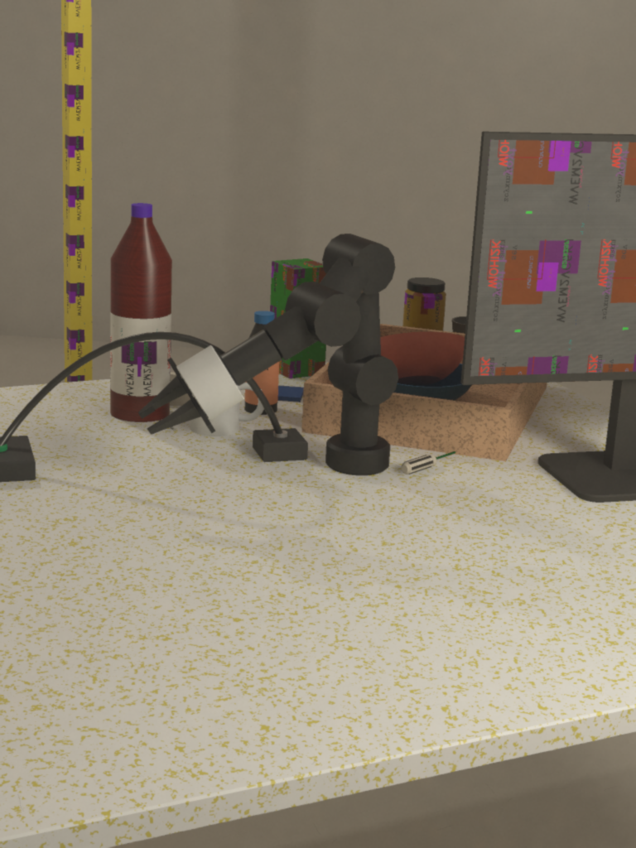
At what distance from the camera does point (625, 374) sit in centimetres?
183.8

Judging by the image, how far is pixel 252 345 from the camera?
168.8 centimetres

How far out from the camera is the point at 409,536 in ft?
5.437

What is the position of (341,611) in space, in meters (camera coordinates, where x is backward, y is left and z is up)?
(-1.452, -0.025, -0.197)

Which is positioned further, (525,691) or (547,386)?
(547,386)

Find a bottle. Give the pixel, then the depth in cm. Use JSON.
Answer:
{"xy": [140, 314], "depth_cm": 197.1}

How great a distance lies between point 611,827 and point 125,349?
114.0cm

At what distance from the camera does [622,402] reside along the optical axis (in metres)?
1.861

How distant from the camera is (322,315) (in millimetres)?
1669

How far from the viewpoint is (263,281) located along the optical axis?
5.010 metres

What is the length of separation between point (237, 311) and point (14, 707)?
387.4 centimetres

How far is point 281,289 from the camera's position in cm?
226.0

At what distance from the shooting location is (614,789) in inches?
95.29

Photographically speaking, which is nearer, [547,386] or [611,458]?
[611,458]

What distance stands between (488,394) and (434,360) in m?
0.177

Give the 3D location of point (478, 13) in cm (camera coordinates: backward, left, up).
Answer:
(-467.2, -54.1, 138.5)

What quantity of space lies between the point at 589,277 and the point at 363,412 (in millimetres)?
341
